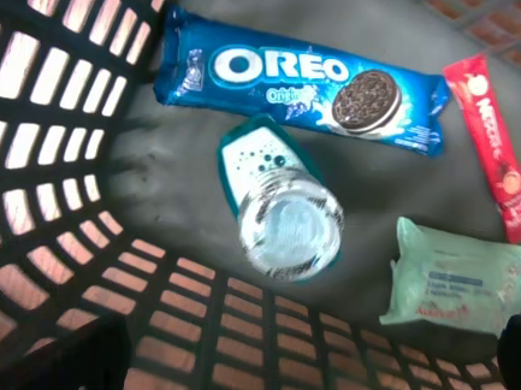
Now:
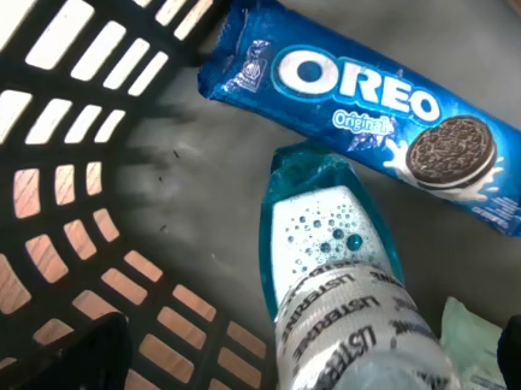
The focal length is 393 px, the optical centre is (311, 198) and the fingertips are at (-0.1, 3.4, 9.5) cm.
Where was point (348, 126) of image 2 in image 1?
[280, 100]
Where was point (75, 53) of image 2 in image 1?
[60, 89]
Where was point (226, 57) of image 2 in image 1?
[172, 69]
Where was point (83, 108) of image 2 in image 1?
[73, 131]
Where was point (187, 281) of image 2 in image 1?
[186, 254]
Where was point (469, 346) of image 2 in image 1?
[423, 250]
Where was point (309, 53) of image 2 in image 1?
[235, 50]
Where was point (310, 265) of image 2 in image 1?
[254, 181]
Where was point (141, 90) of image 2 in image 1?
[112, 110]
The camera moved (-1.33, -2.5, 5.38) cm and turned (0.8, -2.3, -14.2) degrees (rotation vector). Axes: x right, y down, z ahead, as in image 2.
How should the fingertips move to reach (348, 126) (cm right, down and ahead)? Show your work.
Same point in image 1: (280, 100)
Lens distortion: small
With the camera's turn undone = (280, 100) rotated by (-0.8, 2.3, 14.2) degrees = (320, 103)
Disparity in x = 320 - 348 = -28 px
Pixels from centre = 320 - 311 = 9 px
Depth = (focal length * move right - pixels from centre * move ahead) / disparity = (393 * (-1.33) - 9 * 5.38) / (-28) = (-522.69 - 48.42) / (-28) = -571.11 / (-28) = 20.4 cm
Right of the camera = (x - centre x) * depth / focal length = (348 - 311) * 20.4 / 393 = 1.9 cm
Down from the camera = (y - centre y) * depth / focal length = (126 - 198) * 20.4 / 393 = -3.7 cm
Offset = (right, down, depth) - fingertips = (1.9, -3.7, 20.4) - (-0.1, 3.4, 9.5) = (2.0, -7.1, 10.9) cm
If I closed now, would that point be between the fingertips? no
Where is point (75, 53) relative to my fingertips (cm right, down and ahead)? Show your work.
Same point in image 1: (60, 89)
Lens distortion: small
With the camera's turn undone = (60, 89) rotated by (-0.8, 2.3, 14.2) degrees = (115, 43)
Disparity in x = 115 - 75 = 40 px
Pixels from centre = 115 - 311 = -196 px
Depth = (focal length * move right - pixels from centre * move ahead) / disparity = (393 * (-1.33) - (-196) * 5.38) / 40 = (-522.69 - (-1054.48)) / 40 = 531.79 / 40 = 13.3 cm
Right of the camera: about -8.2 cm
Down from the camera: about -5.0 cm
Offset = (right, down, depth) - fingertips = (-8.2, -5.0, 13.3) - (-0.1, 3.4, 9.5) = (-8.1, -8.4, 3.8) cm
If I closed now, would that point be between the fingertips? no
